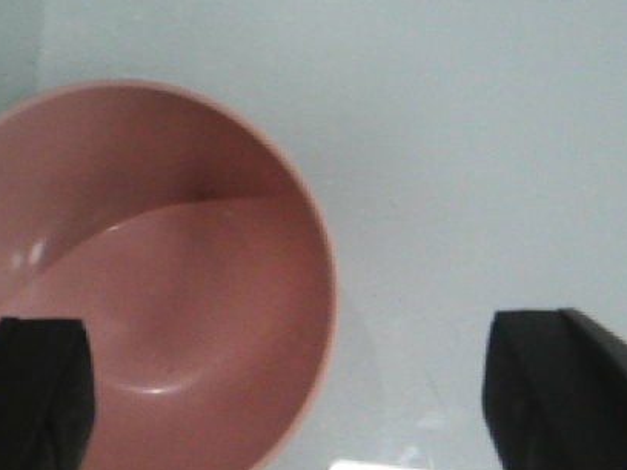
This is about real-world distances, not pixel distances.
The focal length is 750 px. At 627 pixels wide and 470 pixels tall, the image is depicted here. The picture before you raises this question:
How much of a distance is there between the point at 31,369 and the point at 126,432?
7.11 inches

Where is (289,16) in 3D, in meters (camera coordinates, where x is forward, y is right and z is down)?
(0.299, -0.009, -0.088)

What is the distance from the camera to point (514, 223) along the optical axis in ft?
0.984

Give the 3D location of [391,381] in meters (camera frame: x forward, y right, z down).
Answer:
(0.295, 0.029, 0.055)

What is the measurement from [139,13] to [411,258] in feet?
0.479

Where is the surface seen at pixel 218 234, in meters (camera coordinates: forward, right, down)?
(0.279, -0.035, 0.000)

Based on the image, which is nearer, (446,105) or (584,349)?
(584,349)

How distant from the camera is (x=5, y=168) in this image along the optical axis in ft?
0.802

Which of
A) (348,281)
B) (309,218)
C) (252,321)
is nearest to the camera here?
(309,218)

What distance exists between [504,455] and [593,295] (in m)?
0.207

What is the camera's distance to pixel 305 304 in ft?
0.847

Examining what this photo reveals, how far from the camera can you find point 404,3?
302mm

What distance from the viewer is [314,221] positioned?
0.793ft

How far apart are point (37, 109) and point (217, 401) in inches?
4.73

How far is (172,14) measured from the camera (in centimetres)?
29.7

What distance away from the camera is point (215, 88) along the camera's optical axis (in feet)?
0.971

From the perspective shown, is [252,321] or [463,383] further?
[463,383]

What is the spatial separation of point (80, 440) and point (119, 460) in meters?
0.159

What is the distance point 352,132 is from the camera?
0.297 m

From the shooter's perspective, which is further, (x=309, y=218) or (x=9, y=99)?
(x=9, y=99)

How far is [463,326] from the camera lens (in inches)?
11.70

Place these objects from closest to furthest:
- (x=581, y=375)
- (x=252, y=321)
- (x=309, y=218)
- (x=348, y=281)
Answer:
(x=581, y=375) < (x=309, y=218) < (x=252, y=321) < (x=348, y=281)

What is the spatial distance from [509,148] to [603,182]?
3.8 cm
